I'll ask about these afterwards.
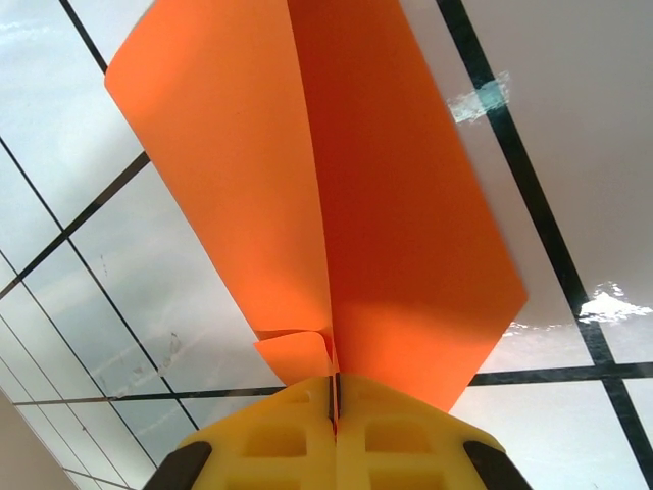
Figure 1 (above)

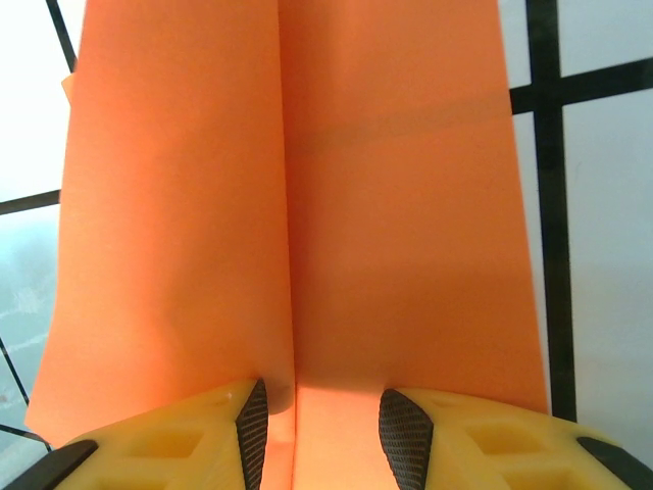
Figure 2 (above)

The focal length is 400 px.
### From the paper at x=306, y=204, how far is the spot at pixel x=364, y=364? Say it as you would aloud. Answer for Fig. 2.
Four centimetres

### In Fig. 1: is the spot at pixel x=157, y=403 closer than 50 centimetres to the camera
Yes

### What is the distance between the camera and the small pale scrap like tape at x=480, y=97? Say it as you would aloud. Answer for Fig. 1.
Eight centimetres

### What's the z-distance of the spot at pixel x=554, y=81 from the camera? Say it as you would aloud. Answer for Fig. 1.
Seven centimetres

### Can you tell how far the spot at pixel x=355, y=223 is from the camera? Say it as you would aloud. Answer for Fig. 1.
Ten centimetres

